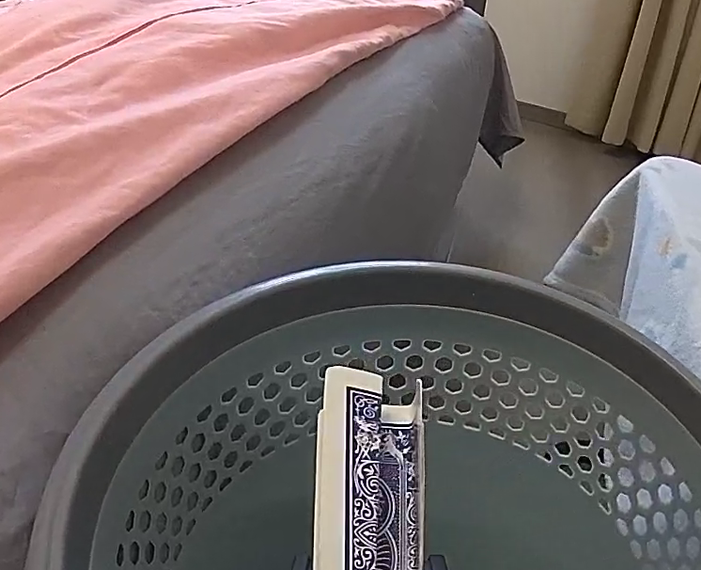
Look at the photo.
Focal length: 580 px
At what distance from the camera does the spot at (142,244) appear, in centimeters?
I'd estimate 25.6 cm.
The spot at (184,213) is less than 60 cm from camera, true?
yes
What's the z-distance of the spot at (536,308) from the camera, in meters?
Close to 0.254 m.
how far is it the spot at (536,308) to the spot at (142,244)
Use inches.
Close to 7.1 in.
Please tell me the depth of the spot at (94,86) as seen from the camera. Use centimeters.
Its depth is about 31.7 cm.
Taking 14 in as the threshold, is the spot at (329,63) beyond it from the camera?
yes
